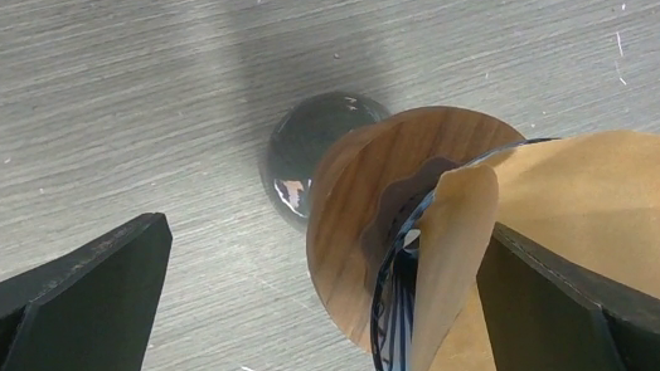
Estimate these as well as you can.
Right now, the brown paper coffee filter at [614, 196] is 7.8 centimeters from the gripper tips.
